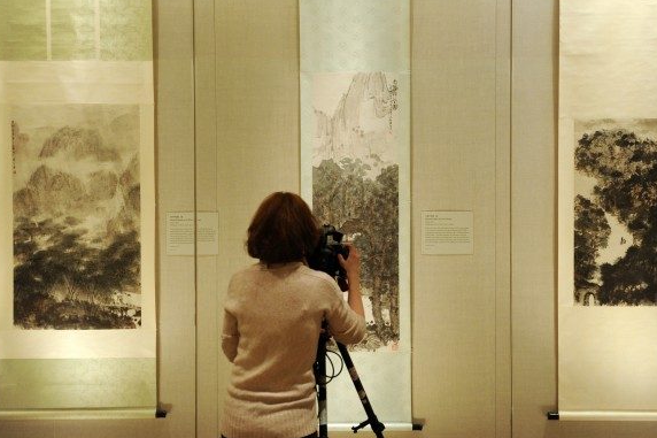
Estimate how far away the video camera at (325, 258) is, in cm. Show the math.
Opposite edges: (341, 232), (341, 291)
True size: about 21.0 cm
Size in the image = 291 - 232 = 59 px
Focal length: about 580 px
Depth = focal length * true size / size in the image = 580 * 21.0 / 59 = 206.4 cm
